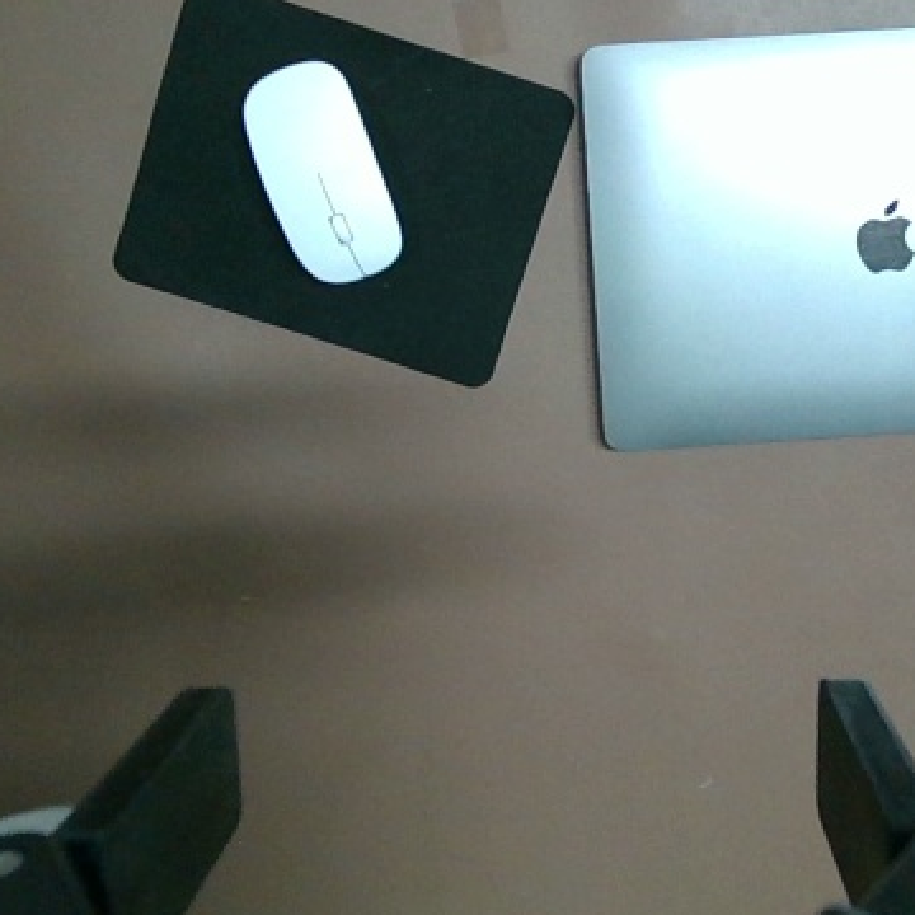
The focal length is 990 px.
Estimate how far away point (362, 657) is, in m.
0.547
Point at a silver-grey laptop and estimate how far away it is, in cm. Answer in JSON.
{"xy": [867, 232], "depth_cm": 51.4}
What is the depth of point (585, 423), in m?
0.531
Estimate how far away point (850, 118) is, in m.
0.506
